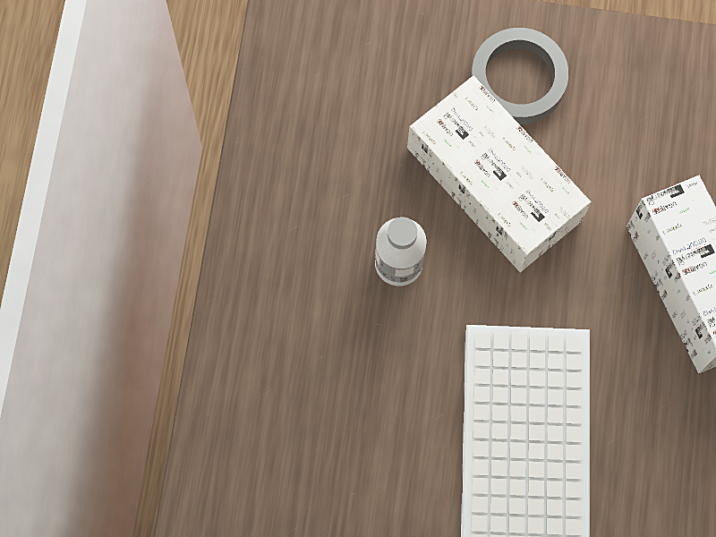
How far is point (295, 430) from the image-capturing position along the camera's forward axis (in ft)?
5.47

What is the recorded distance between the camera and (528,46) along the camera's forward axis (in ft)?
5.83

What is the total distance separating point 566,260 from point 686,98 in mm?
233

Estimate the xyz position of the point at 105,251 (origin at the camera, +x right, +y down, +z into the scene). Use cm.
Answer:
(-28.4, -2.0, 180.4)

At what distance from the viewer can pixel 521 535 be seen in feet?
5.33

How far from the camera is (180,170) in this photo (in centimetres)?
227.8

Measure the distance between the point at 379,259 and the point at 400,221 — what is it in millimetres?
61

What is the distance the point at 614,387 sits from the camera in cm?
168.2

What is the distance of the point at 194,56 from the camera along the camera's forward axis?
2.51 metres

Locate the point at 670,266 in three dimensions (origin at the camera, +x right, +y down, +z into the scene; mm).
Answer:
(318, -2, 1633)

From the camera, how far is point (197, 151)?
2421mm

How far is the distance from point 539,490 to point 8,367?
55.2cm

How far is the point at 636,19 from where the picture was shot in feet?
5.90

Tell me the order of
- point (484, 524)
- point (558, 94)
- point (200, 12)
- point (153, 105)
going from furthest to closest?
1. point (200, 12)
2. point (153, 105)
3. point (558, 94)
4. point (484, 524)

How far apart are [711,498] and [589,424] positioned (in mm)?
145

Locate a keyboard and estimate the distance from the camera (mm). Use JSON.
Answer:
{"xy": [525, 432], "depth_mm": 1651}

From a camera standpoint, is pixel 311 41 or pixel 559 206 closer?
pixel 559 206

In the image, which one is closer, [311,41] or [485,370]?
[485,370]
